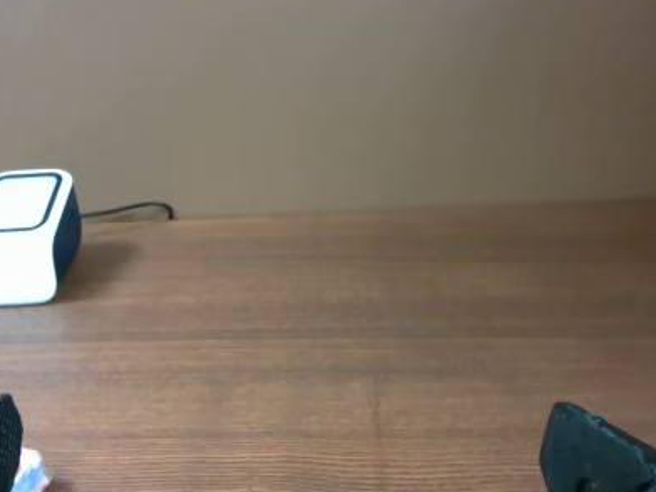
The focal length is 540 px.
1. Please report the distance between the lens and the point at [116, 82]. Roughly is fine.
about 22 inches
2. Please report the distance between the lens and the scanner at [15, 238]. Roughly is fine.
about 18 inches
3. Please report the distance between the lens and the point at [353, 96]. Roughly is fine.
about 23 inches
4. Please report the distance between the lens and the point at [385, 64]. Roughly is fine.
about 22 inches
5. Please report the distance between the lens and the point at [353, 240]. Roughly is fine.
about 23 inches
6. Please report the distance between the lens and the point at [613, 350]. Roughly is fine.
about 16 inches
